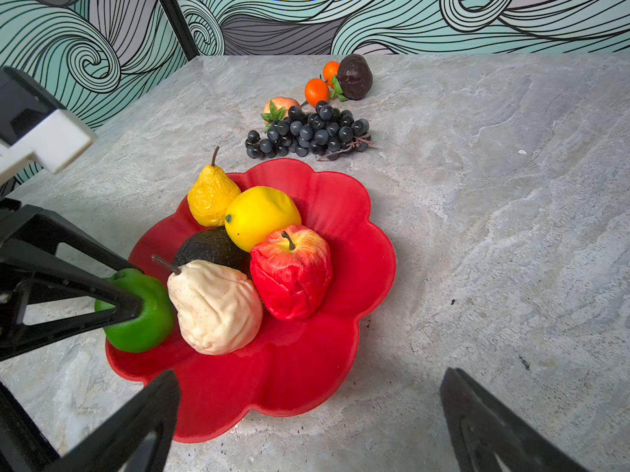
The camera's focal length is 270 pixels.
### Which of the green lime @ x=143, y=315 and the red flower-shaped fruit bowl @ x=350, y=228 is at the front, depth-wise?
The green lime

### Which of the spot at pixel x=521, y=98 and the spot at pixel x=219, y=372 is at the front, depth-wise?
The spot at pixel x=219, y=372

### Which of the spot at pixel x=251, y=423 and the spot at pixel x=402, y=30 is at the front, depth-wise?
The spot at pixel x=251, y=423

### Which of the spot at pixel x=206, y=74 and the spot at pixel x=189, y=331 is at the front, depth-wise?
The spot at pixel x=189, y=331

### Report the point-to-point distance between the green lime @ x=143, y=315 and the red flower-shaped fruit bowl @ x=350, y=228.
Roughly 186 mm

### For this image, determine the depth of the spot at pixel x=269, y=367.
Roughly 214 mm

